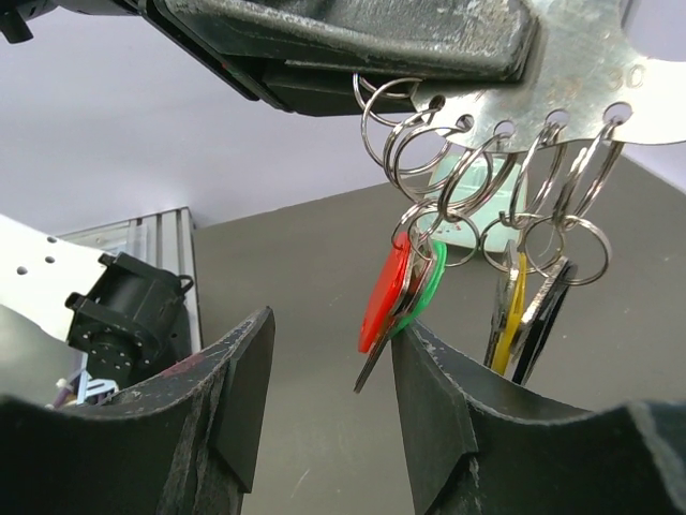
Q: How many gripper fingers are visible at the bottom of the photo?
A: Two
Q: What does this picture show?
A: A robot's gripper fingers are close to colorful keys hanging on metal rings from a metal plate, above a plain gray surface.
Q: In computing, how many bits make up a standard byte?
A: Eight bits
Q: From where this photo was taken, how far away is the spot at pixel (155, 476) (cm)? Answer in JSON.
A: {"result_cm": 6}
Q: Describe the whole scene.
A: Keys with colored covers hang from linked metal rings attached to a metal plate with holes, and two dark gripper fingers reach up near them from the bottom of the view. A pale green object lies on the gray surface behind the rings. On the left are a black mechanical part on a white plate and a ridged metal frame, with a pale wall beyond.
